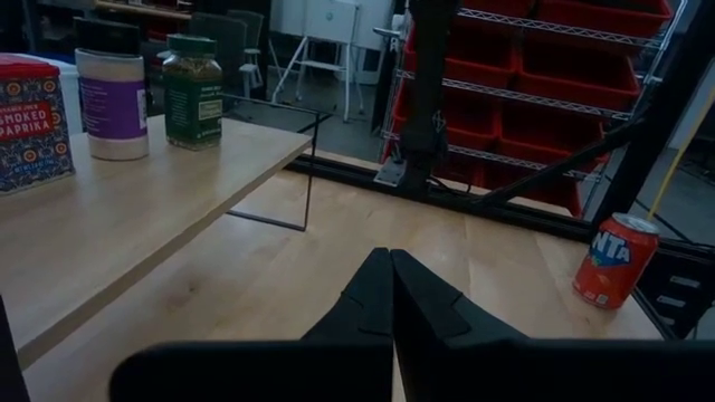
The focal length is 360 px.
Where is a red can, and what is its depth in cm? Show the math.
Location: (613, 259)
Edges: (594, 305), (638, 217)
Span in the image = √((638 − 594)² + (305 − 217)²) = 98 px
Actual span ≈ 13.5 cm
Depth = focal length × actual span / span in the image = 360 × 13.5 / 98 = 49.6 cm
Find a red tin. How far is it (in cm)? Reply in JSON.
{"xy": [32, 121], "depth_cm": 24.7}
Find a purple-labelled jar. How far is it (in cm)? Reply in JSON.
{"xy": [110, 87], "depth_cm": 29.7}
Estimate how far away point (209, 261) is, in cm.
46.0
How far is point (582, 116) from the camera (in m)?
2.00
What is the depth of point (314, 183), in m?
0.74
